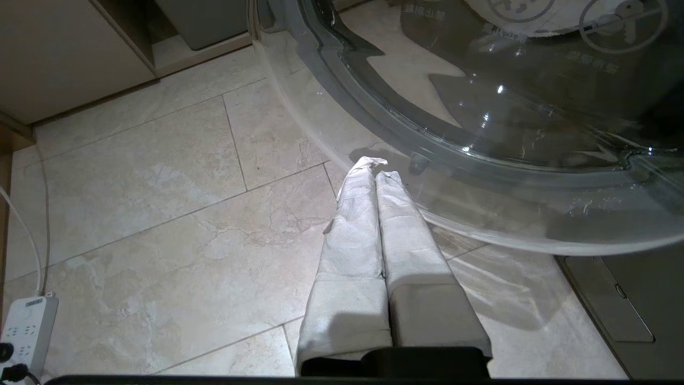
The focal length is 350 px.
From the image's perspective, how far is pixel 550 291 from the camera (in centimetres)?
69.1

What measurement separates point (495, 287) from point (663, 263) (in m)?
0.291

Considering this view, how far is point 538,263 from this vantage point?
71.3cm

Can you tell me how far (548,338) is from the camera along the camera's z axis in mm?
660

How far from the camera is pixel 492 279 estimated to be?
2.346ft

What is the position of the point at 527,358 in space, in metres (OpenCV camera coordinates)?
(0.346, 0.304, 0.652)

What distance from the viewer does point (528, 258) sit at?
717 millimetres

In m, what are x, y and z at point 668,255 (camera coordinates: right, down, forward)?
(0.413, 0.076, 0.443)

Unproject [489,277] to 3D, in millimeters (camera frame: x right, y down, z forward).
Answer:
(301, 167, 718)

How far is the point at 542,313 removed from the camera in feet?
2.226

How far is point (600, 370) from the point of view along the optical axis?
0.628 m

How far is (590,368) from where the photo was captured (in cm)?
63.2

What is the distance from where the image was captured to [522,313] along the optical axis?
683 millimetres

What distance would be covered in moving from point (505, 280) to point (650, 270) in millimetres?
257
